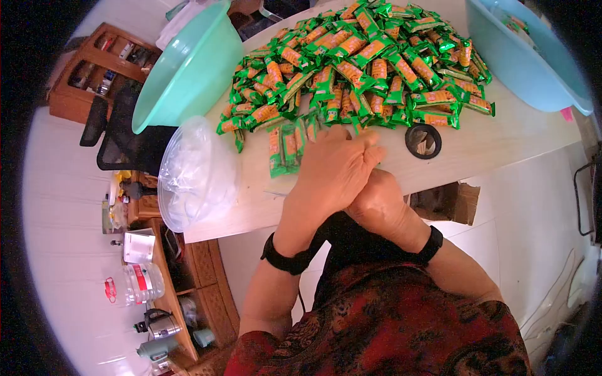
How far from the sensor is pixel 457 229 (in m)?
0.70

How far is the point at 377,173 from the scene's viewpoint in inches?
9.46

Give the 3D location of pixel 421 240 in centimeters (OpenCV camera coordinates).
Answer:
(14.7, 5.8, 23.4)

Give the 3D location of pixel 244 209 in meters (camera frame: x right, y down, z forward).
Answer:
(-0.142, 0.021, 0.367)

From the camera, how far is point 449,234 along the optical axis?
0.72 meters

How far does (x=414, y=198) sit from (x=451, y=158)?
1.789 feet

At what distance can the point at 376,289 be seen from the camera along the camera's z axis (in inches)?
11.58

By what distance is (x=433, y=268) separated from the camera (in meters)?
0.23

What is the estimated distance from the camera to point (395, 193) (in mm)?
242

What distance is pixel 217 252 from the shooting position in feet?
4.15

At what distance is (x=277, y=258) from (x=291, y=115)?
245 millimetres

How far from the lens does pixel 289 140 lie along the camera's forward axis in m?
0.31

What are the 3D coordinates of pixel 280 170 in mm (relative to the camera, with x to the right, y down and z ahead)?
(-56, -45, 301)

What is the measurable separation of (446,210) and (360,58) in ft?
2.04

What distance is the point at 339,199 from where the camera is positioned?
194 mm
